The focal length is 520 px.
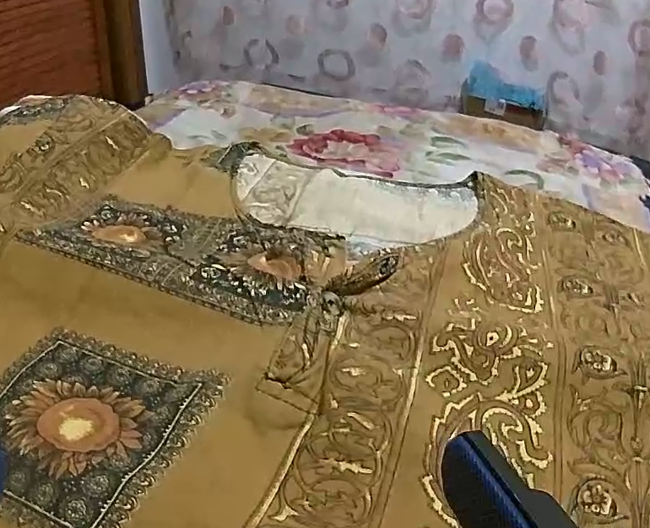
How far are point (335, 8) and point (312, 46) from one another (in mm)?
186

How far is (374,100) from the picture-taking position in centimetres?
204.0

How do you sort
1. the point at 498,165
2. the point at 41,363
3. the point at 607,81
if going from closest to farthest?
the point at 41,363 < the point at 498,165 < the point at 607,81

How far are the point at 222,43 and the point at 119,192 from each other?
6.326 feet

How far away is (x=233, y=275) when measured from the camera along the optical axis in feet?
0.983

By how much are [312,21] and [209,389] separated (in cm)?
197.0

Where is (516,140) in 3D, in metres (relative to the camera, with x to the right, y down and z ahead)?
(0.499, -0.314, 1.264)

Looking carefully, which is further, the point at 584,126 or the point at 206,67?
the point at 206,67

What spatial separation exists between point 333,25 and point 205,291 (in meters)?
1.886

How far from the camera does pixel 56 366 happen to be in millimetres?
237

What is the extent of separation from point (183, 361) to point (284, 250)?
103 mm

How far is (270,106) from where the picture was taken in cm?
137.1

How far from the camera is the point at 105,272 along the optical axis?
293 mm

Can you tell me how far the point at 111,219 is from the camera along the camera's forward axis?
335 mm

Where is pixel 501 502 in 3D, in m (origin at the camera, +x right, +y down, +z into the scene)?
(0.035, 0.043, 0.087)

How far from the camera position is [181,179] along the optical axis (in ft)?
1.261

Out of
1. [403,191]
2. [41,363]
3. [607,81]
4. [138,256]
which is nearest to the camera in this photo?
[41,363]

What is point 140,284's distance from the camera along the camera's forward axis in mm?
287

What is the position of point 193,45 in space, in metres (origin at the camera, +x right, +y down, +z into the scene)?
(-0.534, -0.953, 2.090)

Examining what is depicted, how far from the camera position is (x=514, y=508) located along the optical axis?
0.085 metres

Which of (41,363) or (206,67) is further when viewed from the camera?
(206,67)

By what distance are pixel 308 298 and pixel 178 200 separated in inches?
5.36

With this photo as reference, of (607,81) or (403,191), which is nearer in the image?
(403,191)
